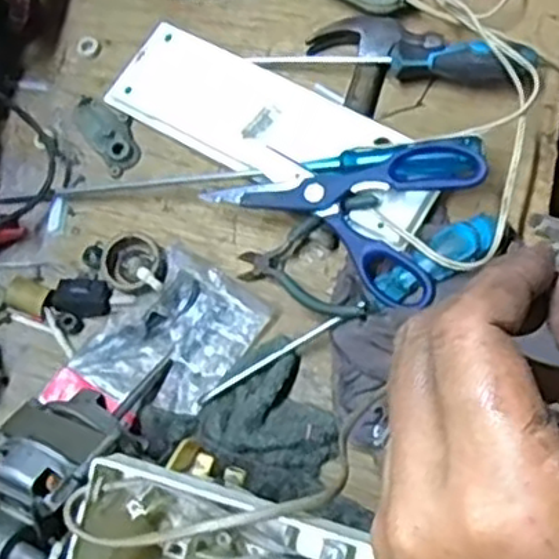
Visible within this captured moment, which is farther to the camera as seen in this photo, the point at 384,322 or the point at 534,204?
the point at 534,204

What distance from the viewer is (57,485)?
1.562 ft

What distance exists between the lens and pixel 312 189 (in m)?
0.589

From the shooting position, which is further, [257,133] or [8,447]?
[257,133]

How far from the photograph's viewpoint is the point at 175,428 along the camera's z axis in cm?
57.5

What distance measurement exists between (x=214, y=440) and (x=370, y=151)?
0.239 meters

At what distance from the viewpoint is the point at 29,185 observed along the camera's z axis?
65.4 cm

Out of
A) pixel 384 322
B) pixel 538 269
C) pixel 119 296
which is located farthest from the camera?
pixel 119 296

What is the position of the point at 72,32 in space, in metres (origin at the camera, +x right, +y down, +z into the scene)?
(-0.183, -0.218, 0.711)

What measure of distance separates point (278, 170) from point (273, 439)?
7.78 inches

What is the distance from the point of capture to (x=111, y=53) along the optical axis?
695 millimetres

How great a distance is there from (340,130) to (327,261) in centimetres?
10.6

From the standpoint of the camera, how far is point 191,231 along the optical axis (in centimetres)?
64.0

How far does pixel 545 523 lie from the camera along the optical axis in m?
0.164

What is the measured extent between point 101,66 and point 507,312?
1.907 feet

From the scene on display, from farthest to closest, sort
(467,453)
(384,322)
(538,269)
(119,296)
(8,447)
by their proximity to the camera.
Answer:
(119,296)
(384,322)
(8,447)
(538,269)
(467,453)

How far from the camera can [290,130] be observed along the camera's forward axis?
0.634 m

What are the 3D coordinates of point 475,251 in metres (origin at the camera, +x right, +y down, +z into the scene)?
(0.139, -0.020, 0.565)

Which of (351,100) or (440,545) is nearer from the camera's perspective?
(440,545)

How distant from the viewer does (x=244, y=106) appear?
2.115 feet

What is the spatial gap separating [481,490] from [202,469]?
1.129 feet

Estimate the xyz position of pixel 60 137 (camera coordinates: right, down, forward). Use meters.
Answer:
(-0.183, -0.119, 0.675)

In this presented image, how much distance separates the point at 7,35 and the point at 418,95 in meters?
0.344
